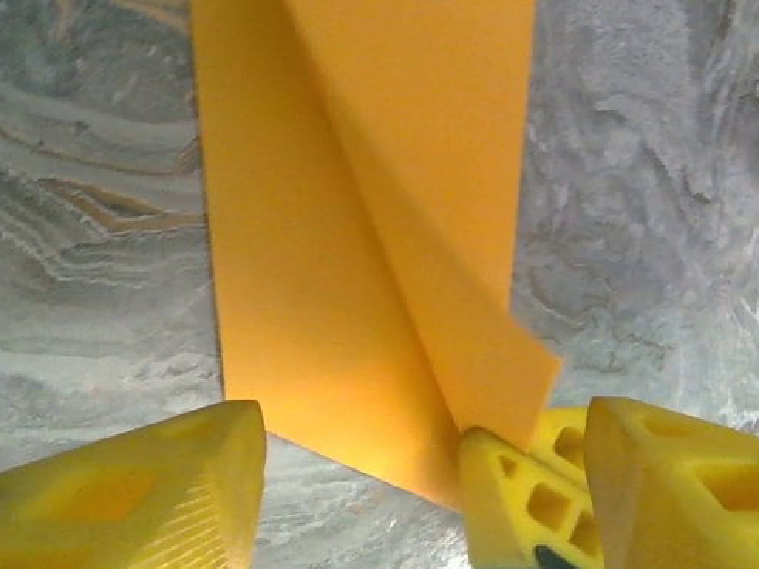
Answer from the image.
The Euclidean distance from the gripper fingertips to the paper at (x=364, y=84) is 8 cm.
